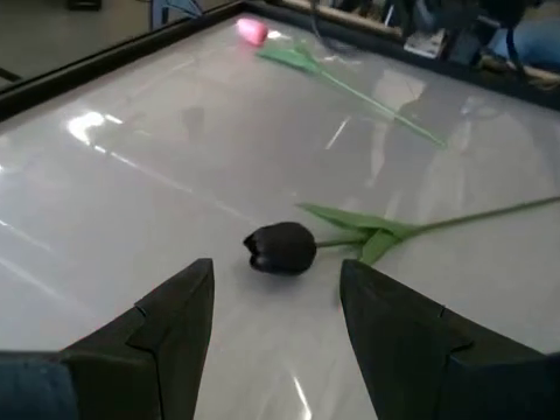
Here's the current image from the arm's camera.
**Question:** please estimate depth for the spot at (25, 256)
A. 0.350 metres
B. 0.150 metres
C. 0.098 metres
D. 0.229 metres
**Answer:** D

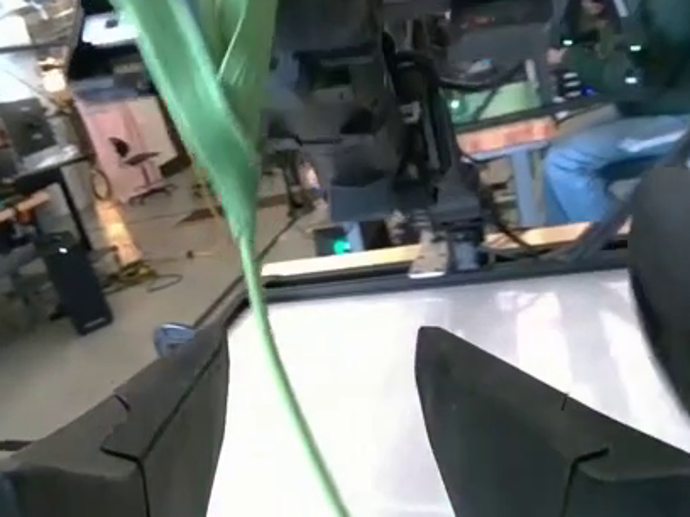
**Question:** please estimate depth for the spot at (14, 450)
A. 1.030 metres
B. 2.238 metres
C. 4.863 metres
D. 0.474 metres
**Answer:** B

